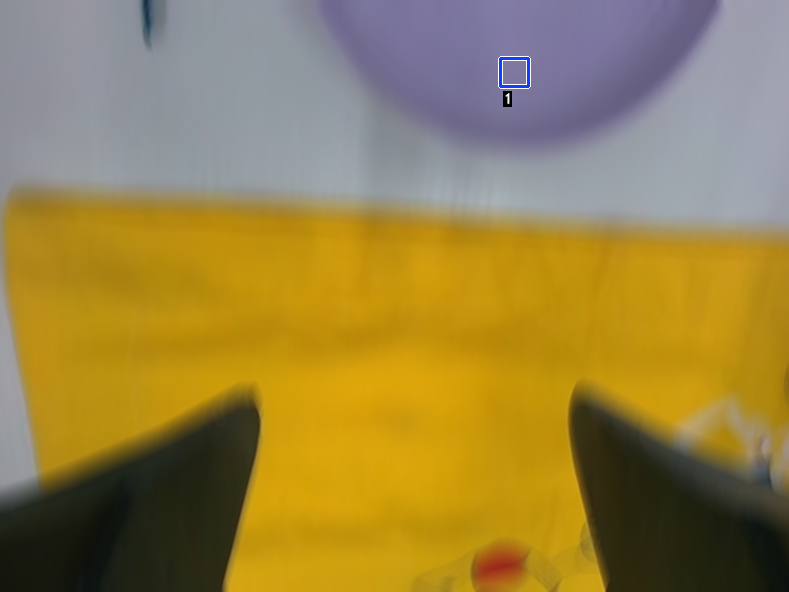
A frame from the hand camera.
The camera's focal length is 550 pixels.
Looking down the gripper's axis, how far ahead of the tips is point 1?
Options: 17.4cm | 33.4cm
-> 17.4cm
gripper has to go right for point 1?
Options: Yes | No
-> Yes
